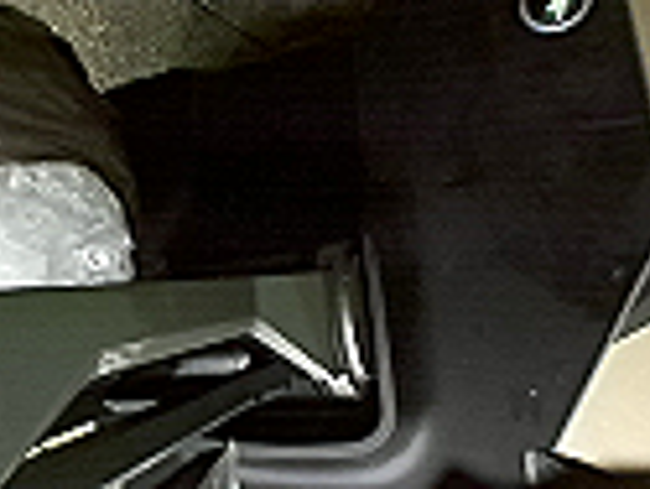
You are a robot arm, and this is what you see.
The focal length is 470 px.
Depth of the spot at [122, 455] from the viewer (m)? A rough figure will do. 0.19m
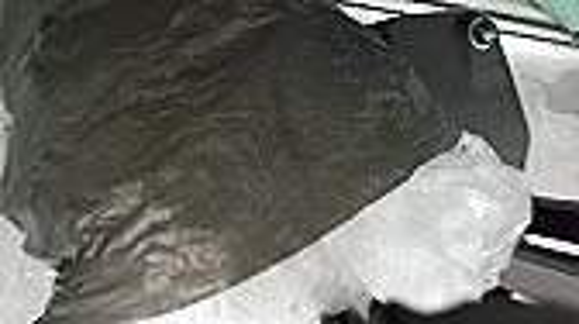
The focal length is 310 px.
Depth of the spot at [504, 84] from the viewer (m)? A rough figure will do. 0.56m
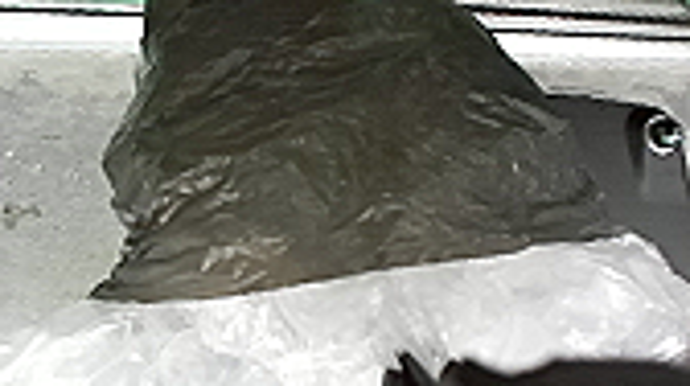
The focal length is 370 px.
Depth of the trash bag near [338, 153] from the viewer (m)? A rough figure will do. 0.17m
